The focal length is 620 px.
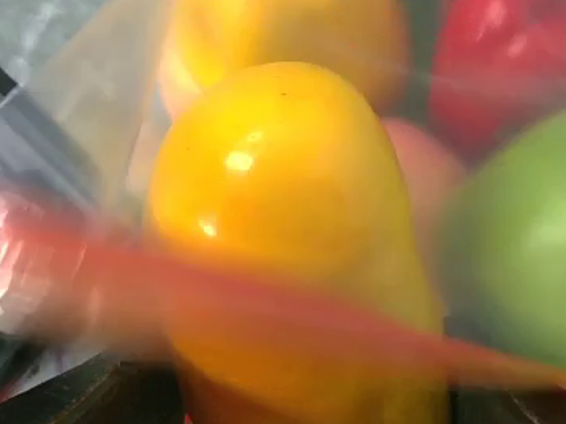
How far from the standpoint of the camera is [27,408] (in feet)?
0.292

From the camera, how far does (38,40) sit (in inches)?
17.92

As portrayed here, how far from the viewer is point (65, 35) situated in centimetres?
43.6

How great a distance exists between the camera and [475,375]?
10.5cm

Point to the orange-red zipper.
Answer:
[324,331]

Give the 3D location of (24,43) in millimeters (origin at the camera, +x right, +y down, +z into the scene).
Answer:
(-184, -120, 467)

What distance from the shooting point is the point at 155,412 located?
0.120 m

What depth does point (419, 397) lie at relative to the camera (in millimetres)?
110

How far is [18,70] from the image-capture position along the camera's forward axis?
47.7 cm

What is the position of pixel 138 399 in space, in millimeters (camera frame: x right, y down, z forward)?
(-25, 33, 110)

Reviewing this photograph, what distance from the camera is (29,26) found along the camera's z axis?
0.459 m
